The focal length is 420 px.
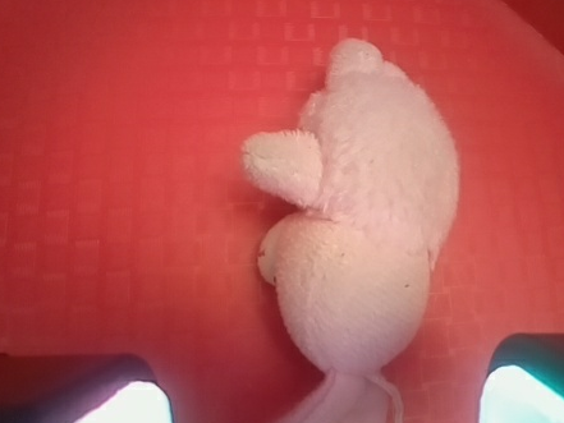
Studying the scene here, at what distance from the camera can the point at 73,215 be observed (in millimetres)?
114

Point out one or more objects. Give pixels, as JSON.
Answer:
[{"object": "pink bunny", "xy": [360, 256]}]

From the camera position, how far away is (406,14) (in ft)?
0.431

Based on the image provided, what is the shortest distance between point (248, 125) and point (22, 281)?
7.3cm

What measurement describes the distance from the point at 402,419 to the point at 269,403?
0.035 metres

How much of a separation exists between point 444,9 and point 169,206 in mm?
106

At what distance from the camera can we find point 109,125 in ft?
0.391

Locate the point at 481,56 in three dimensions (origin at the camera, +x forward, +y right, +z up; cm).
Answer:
(13.0, 6.3, 5.0)

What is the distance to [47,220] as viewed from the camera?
0.371 ft

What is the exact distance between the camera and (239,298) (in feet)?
0.365

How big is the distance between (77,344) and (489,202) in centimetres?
11.9

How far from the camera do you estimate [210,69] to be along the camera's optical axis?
12.4 centimetres

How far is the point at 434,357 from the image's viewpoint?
0.110 meters

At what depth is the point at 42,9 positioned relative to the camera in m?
0.125

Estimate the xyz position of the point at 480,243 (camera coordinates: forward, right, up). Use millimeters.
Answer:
(118, 57, -9)
